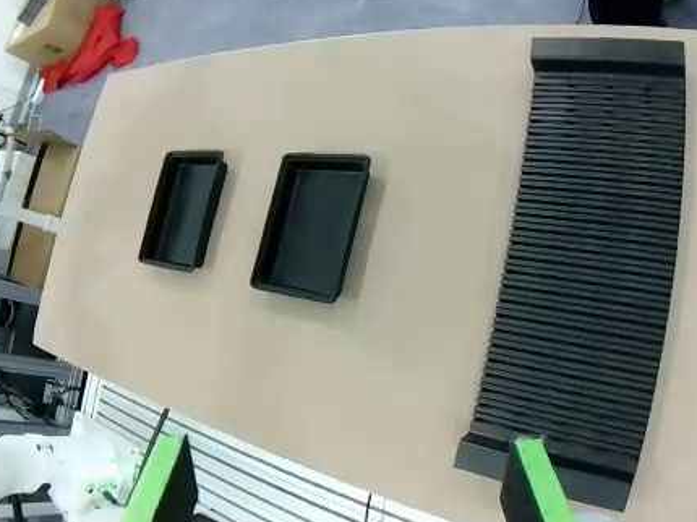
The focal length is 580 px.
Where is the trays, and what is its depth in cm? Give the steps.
Location: (182, 209)
Edges: (169, 268), (198, 151)
Size in pixels = √((198 - 169)² + (268 - 151)²) = 121 px
Real size ≈ 19.0 cm
Depth = focal length · real size / size in pixels = 580 · 19.0 / 121 = 91.1 cm
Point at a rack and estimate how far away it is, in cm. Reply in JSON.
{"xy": [587, 243], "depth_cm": 55.3}
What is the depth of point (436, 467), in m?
0.617
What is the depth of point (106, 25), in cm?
270.1
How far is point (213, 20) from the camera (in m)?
2.373
